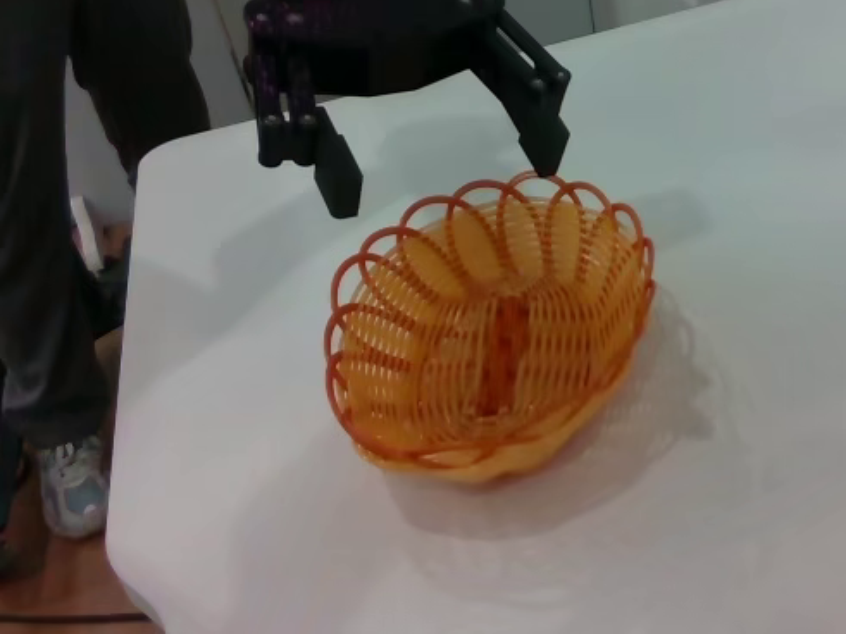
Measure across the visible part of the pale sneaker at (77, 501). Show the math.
Actual size ≈ 13.8 cm
Endpoints: (66, 442), (84, 537)
Apparent size = √((84 - 66)² + (537 - 442)²) = 97 px
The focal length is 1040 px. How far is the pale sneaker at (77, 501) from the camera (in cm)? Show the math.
Depth = focal length · actual size / apparent size = 1040 · 13.8 / 97 = 148.0 cm
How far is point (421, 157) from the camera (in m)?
0.67
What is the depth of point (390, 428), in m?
0.41
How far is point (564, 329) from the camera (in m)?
0.45
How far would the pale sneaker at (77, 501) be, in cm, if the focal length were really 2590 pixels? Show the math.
Depth = focal length · actual size / apparent size = 2590 · 13.8 / 97 = 368.5 cm
